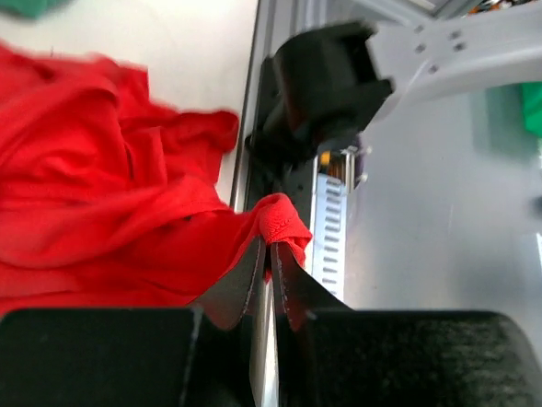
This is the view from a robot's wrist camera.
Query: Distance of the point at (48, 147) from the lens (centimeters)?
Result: 23.8 cm.
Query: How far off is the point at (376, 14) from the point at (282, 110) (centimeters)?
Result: 30.8 cm.
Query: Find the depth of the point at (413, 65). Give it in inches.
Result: 10.6 in.
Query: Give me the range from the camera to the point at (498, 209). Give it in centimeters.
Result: 51.1 cm.
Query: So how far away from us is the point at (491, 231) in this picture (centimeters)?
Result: 49.3 cm.
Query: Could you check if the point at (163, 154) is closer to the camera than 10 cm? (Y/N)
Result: N.
